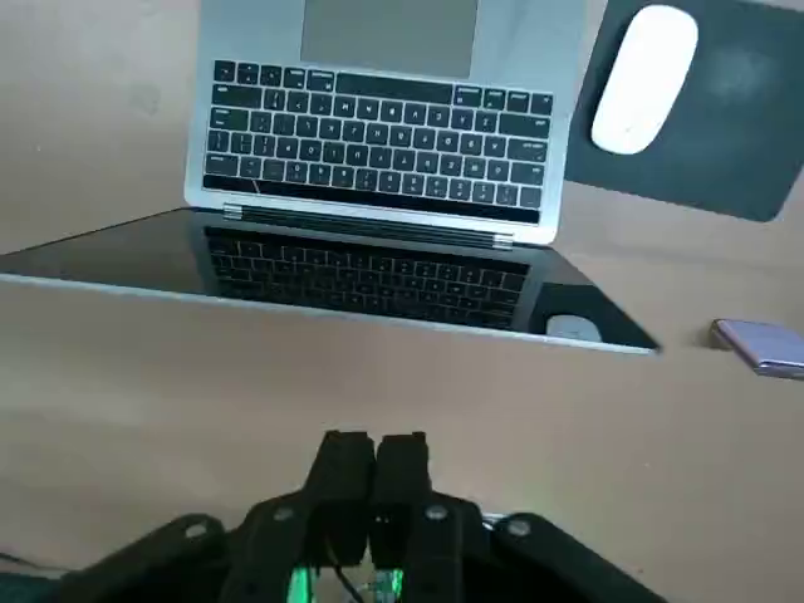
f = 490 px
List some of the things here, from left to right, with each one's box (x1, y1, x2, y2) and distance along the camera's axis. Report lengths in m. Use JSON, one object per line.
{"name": "silver laptop", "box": [185, 0, 584, 249], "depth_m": 0.384}
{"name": "white computer mouse", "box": [546, 314, 602, 343], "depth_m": 0.220}
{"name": "dark gray mouse pad", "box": [567, 0, 804, 221], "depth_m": 0.427}
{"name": "white computer mouse", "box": [592, 5, 698, 155], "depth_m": 0.387}

